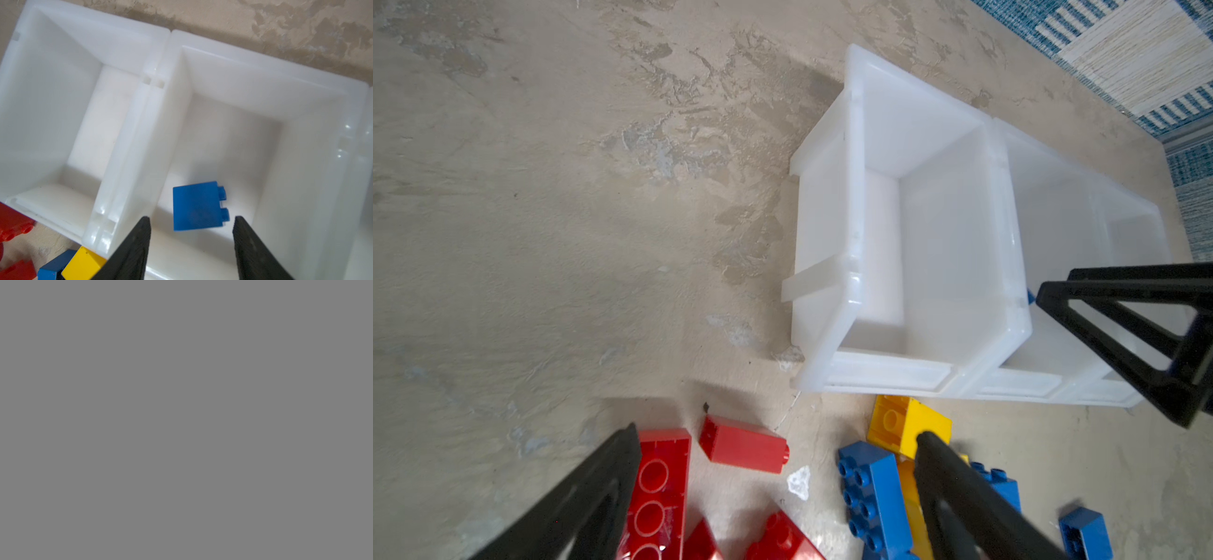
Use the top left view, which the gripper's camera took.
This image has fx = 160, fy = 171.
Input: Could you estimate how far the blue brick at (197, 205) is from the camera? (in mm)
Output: 130 millimeters
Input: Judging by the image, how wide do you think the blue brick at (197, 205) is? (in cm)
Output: 4.0 centimeters
